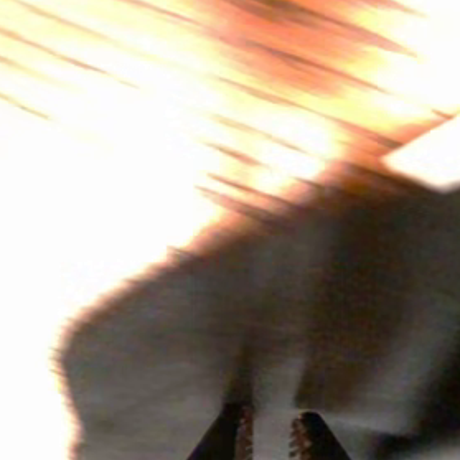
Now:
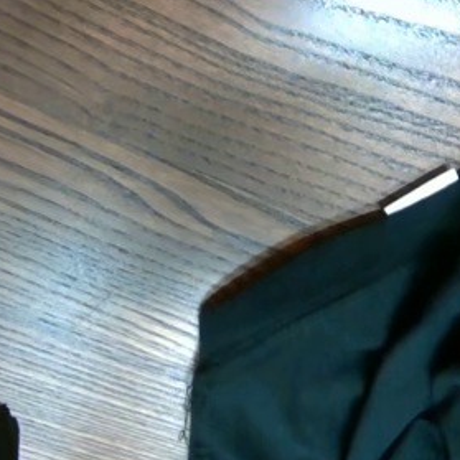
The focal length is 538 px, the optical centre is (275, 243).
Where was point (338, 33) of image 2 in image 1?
out of view
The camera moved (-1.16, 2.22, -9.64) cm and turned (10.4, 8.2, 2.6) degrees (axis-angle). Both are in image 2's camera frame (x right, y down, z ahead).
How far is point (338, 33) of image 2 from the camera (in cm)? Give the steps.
In image 1: out of view, so can't triangulate
Depth by eye ≈ 15.4 cm
